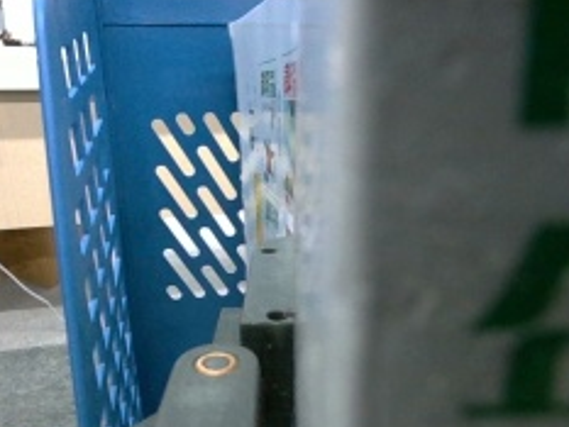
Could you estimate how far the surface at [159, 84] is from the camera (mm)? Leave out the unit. 208
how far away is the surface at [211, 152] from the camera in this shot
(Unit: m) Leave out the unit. 0.225
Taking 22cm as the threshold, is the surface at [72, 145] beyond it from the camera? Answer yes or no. no
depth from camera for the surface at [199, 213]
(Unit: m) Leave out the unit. 0.234
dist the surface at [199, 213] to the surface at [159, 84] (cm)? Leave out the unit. 5.7
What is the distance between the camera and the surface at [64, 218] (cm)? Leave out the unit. 12.3
